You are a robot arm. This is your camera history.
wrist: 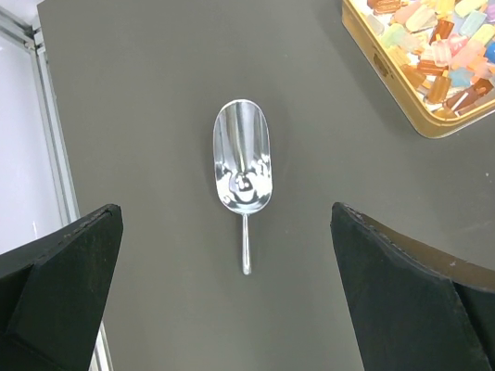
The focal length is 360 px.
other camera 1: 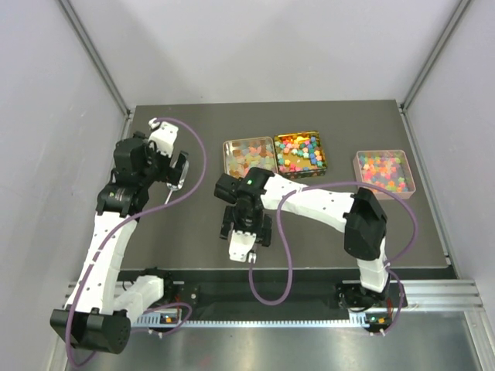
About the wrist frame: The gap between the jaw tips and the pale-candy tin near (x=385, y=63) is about 27.8 centimeters.
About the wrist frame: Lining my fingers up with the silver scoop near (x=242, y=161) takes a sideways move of 1.8 centimeters to the right.
